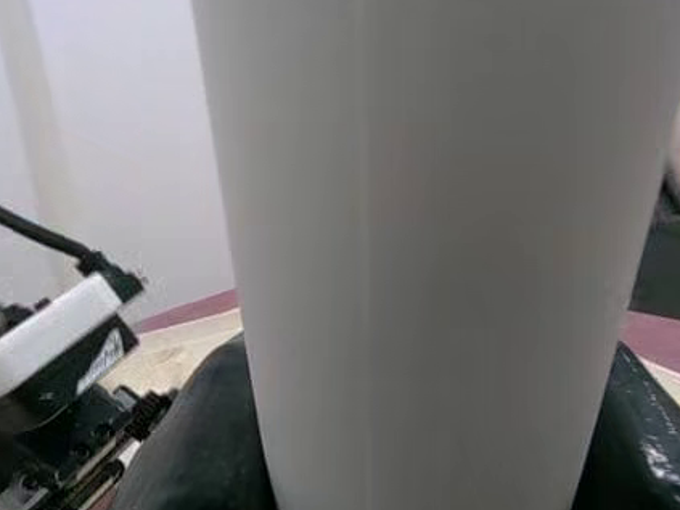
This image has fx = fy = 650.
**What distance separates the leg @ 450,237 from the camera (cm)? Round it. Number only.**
6

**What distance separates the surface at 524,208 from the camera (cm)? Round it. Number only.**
6

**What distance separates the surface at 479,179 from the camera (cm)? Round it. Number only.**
6

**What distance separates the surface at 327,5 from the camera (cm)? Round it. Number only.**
6

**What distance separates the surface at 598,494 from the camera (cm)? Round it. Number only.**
6

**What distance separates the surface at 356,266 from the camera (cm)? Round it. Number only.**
7

